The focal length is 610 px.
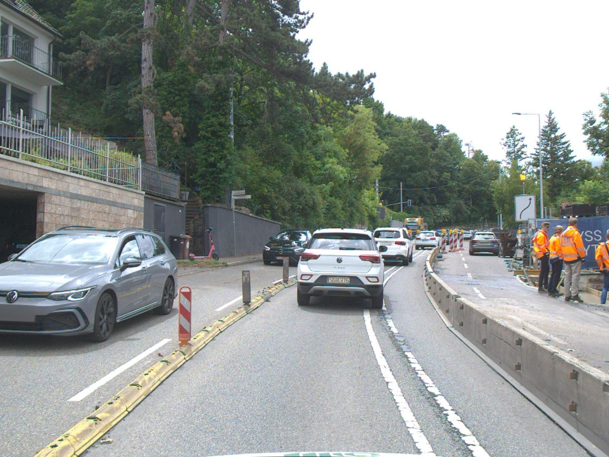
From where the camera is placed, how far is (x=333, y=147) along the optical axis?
55451 millimetres

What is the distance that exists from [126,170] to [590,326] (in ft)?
54.6

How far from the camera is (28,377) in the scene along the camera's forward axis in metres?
6.14

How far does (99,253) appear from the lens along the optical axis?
10479mm

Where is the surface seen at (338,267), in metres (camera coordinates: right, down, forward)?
(0.64, 0.71, 11.66)

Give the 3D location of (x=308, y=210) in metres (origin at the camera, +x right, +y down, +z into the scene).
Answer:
(0.30, -1.19, 41.48)

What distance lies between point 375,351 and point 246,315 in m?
3.54

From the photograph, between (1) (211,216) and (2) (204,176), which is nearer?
(1) (211,216)

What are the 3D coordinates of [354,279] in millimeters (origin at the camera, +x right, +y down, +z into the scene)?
(938, 900, 11414)

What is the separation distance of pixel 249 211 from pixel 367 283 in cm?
2239

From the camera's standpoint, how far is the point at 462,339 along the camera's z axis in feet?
30.1

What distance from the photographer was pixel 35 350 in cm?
761

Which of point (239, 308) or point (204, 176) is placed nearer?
point (239, 308)

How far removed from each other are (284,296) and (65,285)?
6.80m

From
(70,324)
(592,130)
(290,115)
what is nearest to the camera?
(70,324)

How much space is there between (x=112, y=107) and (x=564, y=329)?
31.0 meters

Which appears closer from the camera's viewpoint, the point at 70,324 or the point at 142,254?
the point at 70,324

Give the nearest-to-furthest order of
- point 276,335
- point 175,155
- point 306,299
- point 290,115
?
point 276,335, point 306,299, point 175,155, point 290,115

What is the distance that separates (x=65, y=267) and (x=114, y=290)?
2.52 ft

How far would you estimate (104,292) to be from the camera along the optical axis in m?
8.26

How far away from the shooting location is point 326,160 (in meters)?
54.1

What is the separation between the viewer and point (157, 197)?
23.9 meters

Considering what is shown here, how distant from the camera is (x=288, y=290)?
15.7 meters
